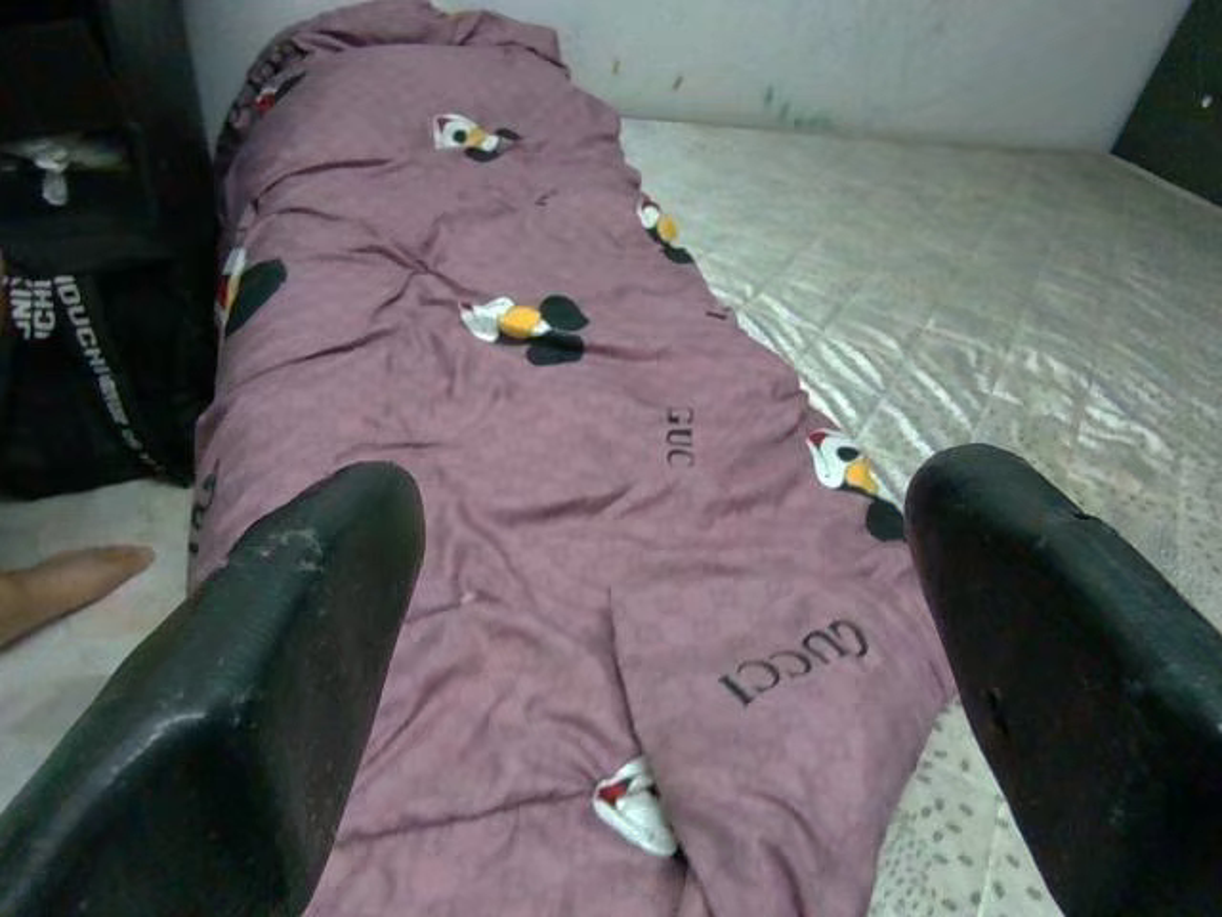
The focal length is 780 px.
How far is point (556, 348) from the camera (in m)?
0.718
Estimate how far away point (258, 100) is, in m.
1.076
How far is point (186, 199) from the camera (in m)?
1.018
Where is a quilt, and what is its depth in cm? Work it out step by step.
Location: (575, 440)
Edge pixels: (195, 458), (865, 458)
Size in the image = 865 - 195 = 670 px
Actual size ≈ 54.3 cm
Distance from the camera = focal length * actual size / size in the image = 780 * 54.3 / 670 = 63.2 cm
